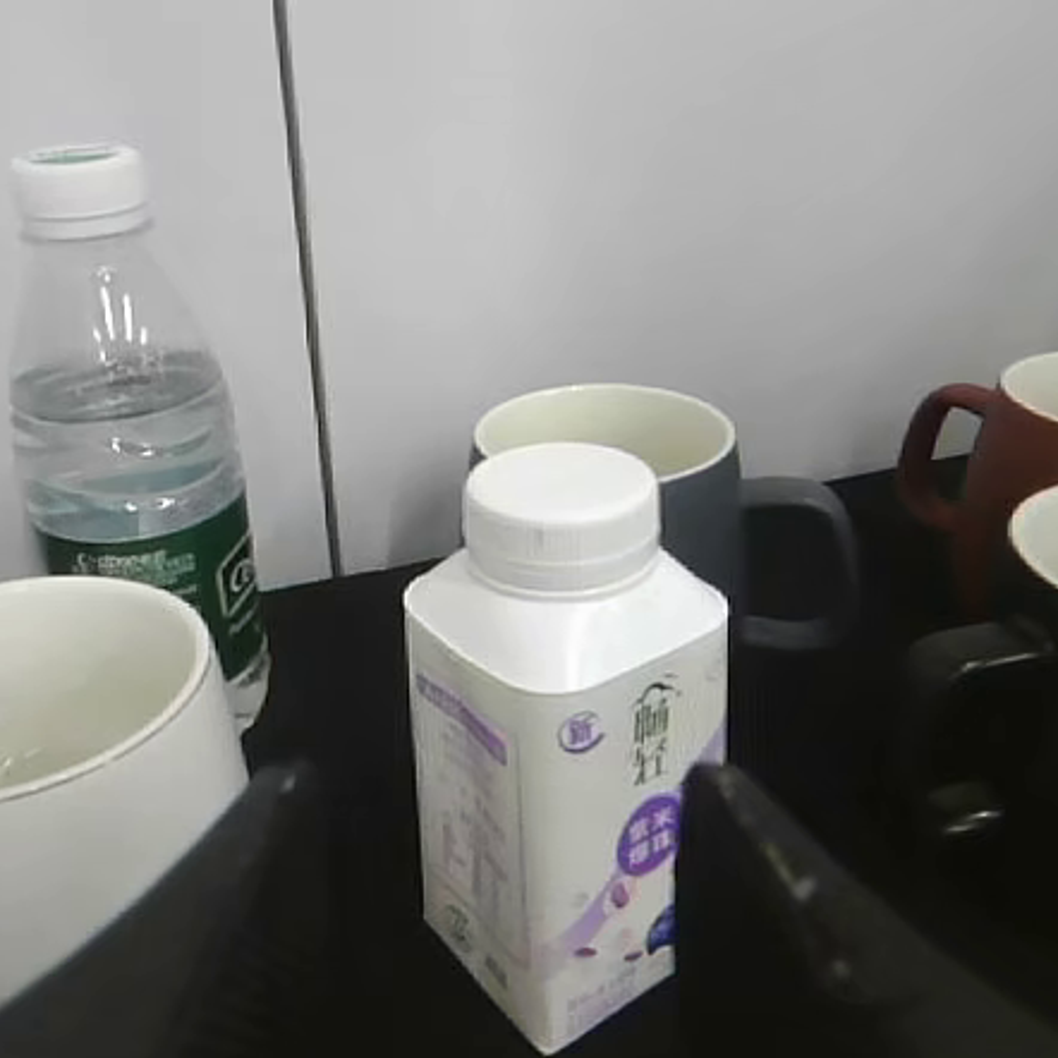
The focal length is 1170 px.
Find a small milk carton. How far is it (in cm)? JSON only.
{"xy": [568, 647], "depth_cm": 21.7}
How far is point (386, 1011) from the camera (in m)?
0.26
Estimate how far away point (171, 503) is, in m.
0.32
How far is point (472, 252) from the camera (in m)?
0.40
